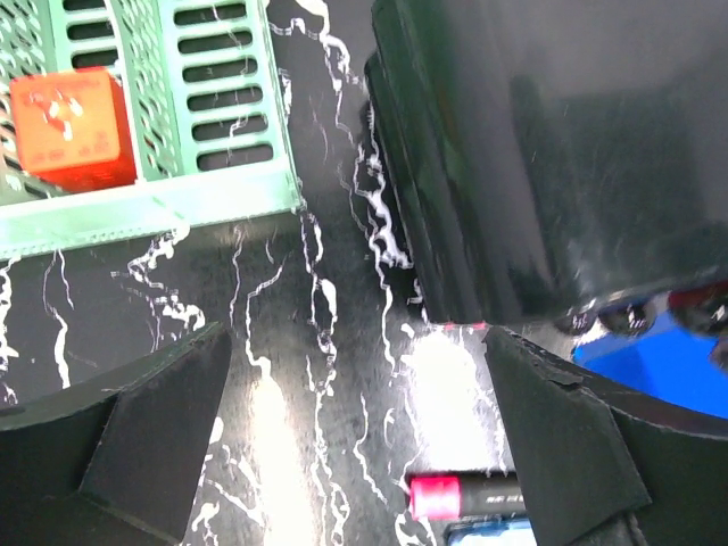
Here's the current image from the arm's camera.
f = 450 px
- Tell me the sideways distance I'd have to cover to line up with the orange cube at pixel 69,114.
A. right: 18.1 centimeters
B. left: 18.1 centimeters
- B.
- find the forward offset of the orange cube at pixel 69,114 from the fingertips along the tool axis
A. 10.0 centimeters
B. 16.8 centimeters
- B.
